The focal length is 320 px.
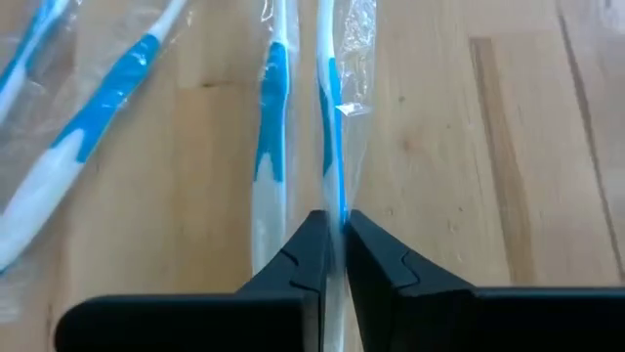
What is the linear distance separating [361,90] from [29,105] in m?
0.141

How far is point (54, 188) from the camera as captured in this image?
12.3 centimetres

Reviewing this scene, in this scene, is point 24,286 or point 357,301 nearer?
point 357,301

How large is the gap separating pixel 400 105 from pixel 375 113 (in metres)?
0.013

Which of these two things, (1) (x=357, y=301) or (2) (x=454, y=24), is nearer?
(1) (x=357, y=301)

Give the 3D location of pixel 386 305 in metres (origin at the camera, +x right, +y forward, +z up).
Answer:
(0.015, 0.063, -0.026)

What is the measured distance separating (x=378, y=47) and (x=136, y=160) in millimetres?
114

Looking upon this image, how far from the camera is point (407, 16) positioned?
14.2 cm

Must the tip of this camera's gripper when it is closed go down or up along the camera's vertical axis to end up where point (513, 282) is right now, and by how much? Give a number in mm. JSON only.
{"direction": "down", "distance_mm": 25}

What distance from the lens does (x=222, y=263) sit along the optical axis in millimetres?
122

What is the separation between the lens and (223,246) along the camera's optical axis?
0.122m

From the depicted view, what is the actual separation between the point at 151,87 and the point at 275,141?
61 mm

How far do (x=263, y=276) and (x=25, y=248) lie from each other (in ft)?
0.401

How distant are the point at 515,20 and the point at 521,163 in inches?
2.60

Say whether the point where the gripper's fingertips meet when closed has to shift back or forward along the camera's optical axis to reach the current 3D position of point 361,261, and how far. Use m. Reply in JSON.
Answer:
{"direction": "back", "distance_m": 0.030}

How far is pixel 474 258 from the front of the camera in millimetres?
126

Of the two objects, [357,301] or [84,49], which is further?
[84,49]

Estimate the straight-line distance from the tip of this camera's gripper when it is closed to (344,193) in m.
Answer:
0.018

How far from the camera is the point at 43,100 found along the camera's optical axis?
0.134 metres

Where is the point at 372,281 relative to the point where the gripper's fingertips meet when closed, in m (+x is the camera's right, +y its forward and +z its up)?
(0.003, -0.038, -0.006)

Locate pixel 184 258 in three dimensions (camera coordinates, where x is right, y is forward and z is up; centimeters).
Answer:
(-4.9, 12.2, -3.3)

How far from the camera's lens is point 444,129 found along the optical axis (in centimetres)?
13.4

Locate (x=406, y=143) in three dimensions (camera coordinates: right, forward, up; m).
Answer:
(0.040, 0.133, 0.012)

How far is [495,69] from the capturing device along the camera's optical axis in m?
0.138

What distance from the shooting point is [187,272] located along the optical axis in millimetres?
122
